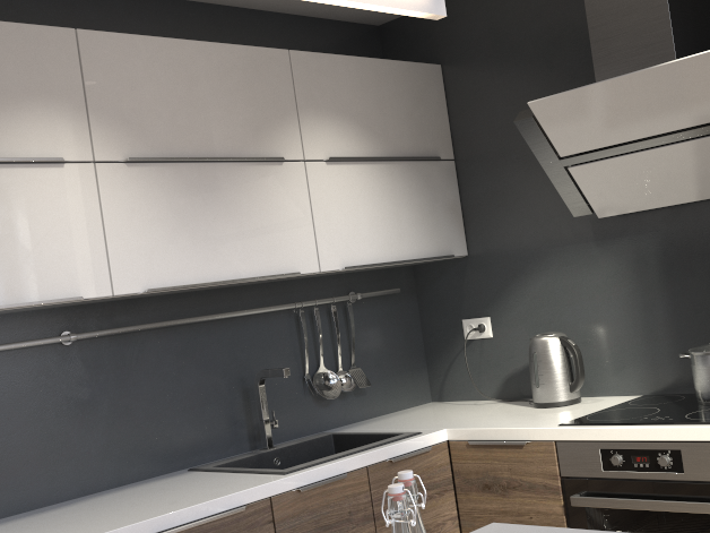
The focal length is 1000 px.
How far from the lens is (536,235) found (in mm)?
3869

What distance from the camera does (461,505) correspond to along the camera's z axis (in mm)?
3457

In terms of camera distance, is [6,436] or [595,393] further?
[595,393]

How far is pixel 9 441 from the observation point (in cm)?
303

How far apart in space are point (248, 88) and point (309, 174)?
1.21ft

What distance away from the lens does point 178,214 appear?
3159 millimetres

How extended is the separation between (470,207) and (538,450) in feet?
4.01

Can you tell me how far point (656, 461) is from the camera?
2.91 metres

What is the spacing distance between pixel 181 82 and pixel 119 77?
22 cm

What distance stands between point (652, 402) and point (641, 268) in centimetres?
49

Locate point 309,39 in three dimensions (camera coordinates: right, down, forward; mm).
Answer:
(-184, -918, 4082)

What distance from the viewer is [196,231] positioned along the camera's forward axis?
10.5ft

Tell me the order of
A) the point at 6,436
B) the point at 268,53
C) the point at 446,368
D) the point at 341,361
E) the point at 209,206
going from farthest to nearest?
the point at 446,368, the point at 341,361, the point at 268,53, the point at 209,206, the point at 6,436

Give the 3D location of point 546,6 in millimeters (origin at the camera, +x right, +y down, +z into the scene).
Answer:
(719, -974, 3755)

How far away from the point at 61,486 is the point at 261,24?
188cm

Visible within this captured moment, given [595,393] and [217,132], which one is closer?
[217,132]

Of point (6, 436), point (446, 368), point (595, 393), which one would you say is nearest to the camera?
point (6, 436)

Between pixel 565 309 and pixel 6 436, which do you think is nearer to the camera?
pixel 6 436

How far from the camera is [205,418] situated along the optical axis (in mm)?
3518

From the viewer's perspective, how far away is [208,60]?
10.9ft

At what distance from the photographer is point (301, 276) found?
143 inches

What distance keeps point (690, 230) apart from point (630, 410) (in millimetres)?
665

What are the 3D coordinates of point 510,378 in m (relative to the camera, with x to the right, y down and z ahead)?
(0.63, 0.45, 4.01)
